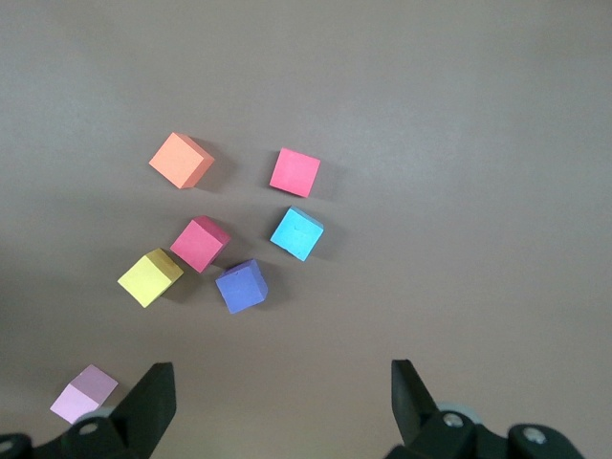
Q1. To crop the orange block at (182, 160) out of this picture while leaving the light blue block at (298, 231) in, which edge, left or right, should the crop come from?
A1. Left.

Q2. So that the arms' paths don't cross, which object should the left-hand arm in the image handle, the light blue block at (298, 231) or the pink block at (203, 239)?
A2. The pink block.

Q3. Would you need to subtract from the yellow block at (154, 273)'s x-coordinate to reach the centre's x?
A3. No.

